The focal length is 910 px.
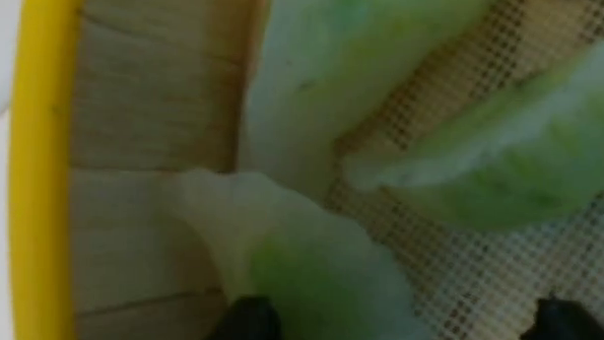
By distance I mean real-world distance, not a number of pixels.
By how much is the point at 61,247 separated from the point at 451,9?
0.056 meters

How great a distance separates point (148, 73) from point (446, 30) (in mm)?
39

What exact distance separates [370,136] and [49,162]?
1.76 inches

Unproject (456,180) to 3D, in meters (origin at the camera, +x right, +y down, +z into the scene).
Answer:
(0.019, 0.001, 0.112)

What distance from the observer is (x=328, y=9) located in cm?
11.6

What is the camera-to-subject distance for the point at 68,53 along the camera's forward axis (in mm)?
106

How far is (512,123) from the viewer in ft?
0.357

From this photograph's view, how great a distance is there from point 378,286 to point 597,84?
0.123 ft

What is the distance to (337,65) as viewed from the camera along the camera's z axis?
119 millimetres

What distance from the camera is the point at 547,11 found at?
11.9 cm

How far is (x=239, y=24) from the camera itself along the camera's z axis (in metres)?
0.132

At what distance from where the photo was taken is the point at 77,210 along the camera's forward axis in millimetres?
113

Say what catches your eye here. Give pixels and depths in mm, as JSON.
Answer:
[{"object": "dumpling", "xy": [329, 291], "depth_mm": 115}]

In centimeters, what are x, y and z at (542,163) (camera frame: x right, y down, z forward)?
(2.9, -0.1, 10.9)

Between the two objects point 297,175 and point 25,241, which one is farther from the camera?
point 297,175

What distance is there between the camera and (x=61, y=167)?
0.353 feet
